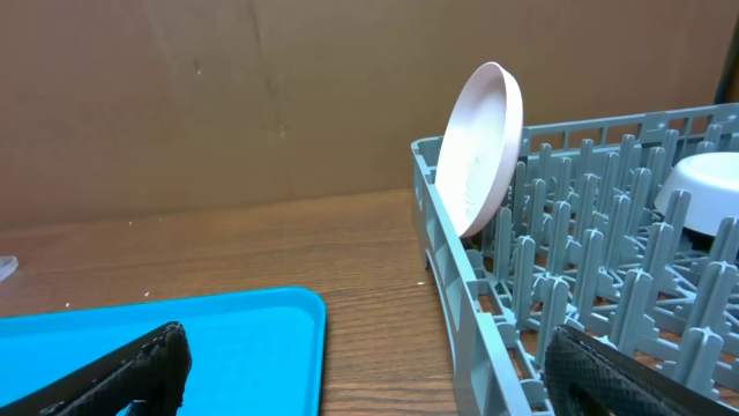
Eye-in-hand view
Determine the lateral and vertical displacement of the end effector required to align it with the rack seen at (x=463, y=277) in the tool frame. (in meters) 0.060 to the right, 0.068 down
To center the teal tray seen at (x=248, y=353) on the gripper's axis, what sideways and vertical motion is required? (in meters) 0.108 to the left, 0.189 down
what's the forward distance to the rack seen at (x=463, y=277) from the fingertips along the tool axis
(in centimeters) 12.5
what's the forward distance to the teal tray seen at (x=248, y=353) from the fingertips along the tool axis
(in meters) 0.179
